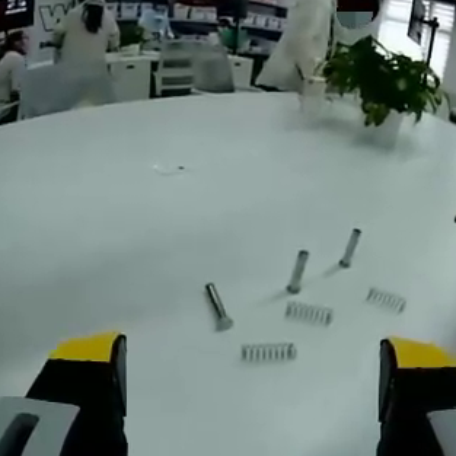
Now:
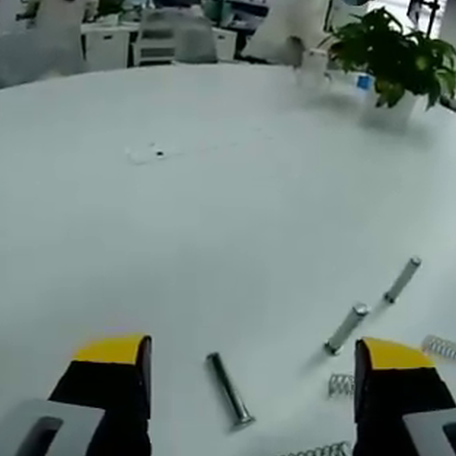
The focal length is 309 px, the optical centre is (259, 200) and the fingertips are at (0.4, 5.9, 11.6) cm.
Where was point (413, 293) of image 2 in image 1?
[368, 262]
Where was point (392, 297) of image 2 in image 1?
[347, 263]
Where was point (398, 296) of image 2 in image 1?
[351, 261]
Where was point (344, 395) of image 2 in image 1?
[298, 316]
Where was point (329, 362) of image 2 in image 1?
[290, 297]
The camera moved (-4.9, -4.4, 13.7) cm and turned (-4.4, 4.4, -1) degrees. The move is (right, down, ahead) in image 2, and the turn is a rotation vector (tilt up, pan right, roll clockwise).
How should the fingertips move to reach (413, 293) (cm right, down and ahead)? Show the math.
Same point in image 1: (368, 262)
Lens distortion: too large to triangulate
Depth by eye ≈ 29.9 cm
Right of the camera ≈ 17.0 cm
Down from the camera ≈ 10.3 cm
Offset = (right, down, depth) − fingertips = (17.0, 10.3, 29.9) − (0.4, 5.9, 11.6) = (16.6, 4.4, 18.3) cm
Would the fingertips close on that exact spot? no
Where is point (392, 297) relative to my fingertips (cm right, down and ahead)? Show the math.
Same point in image 1: (347, 263)
Lens distortion: too large to triangulate
Depth by eye ≈ 28.1 cm
Right of the camera ≈ 13.5 cm
Down from the camera ≈ 9.9 cm
Offset = (right, down, depth) − fingertips = (13.5, 9.9, 28.1) − (0.4, 5.9, 11.6) = (13.1, 4.0, 16.5) cm
Would the fingertips close on that exact spot? no
